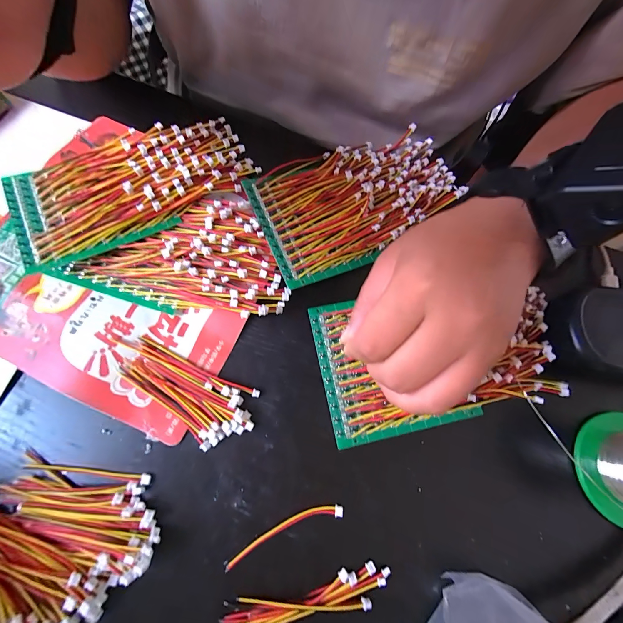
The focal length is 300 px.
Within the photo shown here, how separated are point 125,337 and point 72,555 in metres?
0.121

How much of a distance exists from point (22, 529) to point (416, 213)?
1.049 ft

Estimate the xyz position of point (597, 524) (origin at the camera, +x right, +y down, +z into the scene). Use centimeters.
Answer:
(18.4, 13.7, 19.1)

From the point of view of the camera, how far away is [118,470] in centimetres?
18.0

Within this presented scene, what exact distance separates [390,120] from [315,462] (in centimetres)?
27.3

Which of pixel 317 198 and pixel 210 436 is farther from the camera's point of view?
pixel 317 198

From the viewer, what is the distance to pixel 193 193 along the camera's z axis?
8.57 inches

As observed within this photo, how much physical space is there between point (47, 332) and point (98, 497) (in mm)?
110

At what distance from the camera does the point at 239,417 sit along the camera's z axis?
18.3 centimetres

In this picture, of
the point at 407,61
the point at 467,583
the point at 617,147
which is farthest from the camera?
the point at 407,61

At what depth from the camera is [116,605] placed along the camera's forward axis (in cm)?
15.8

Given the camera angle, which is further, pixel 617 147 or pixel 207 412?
pixel 207 412

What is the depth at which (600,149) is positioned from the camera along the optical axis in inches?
5.14

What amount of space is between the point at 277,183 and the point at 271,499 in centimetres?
21.9

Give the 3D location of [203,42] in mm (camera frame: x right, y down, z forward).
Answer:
(-84, -209, 230)

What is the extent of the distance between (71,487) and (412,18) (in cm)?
36.2

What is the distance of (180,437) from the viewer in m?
0.186

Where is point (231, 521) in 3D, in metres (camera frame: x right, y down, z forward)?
(-0.047, 0.123, 0.174)

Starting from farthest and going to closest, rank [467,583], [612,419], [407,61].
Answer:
1. [407,61]
2. [612,419]
3. [467,583]

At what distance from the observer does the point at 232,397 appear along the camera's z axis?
0.620 feet

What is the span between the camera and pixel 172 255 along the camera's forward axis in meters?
0.206

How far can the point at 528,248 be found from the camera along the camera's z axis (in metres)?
0.159
